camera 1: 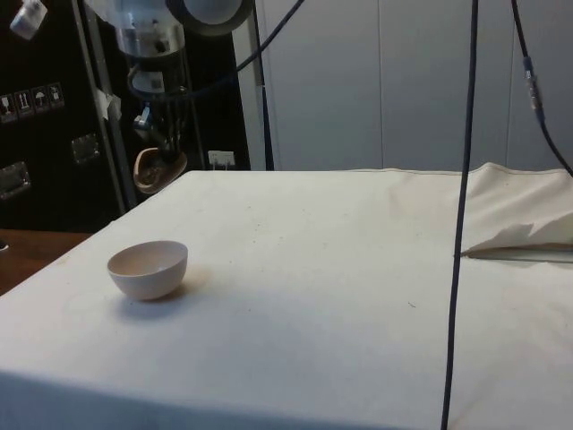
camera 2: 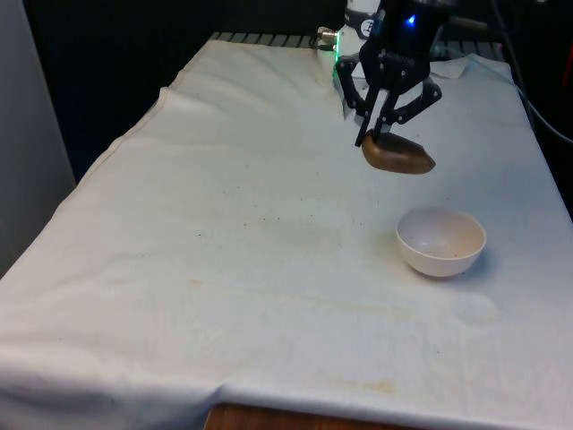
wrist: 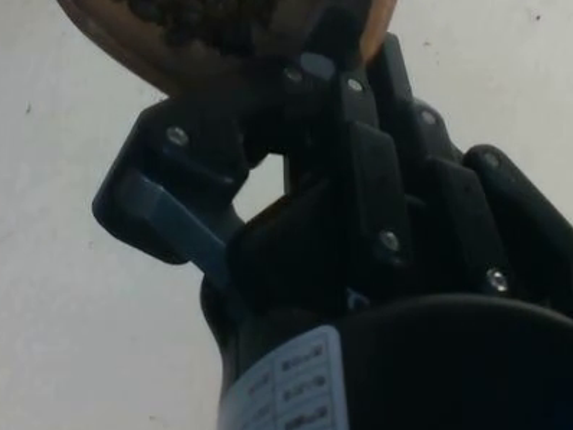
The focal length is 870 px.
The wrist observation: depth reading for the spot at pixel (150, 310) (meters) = 0.56
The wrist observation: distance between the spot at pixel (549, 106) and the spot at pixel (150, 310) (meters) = 0.29
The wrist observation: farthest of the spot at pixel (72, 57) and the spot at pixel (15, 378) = spot at pixel (15, 378)
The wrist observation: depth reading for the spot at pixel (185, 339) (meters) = 0.59
